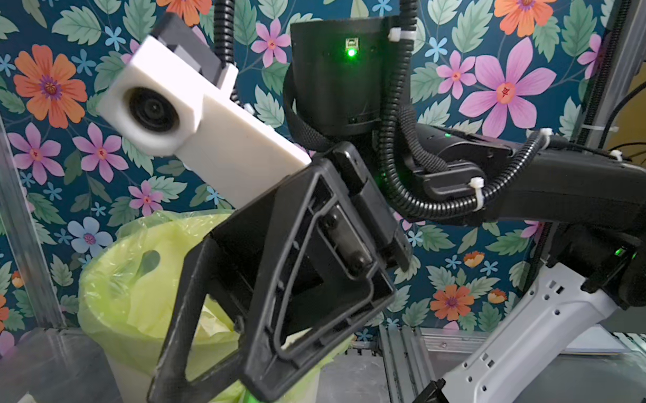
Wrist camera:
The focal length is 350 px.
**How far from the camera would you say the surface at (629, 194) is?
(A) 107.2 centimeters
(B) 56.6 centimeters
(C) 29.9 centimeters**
(C) 29.9 centimeters

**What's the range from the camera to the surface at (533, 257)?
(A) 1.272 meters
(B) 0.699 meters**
(B) 0.699 meters

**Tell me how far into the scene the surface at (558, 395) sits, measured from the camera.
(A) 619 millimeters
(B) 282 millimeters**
(A) 619 millimeters

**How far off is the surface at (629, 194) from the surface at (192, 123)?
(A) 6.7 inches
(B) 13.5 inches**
(B) 13.5 inches

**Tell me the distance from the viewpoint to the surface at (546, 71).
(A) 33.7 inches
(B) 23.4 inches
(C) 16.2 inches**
(B) 23.4 inches

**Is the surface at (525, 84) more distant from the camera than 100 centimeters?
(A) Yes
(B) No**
(B) No

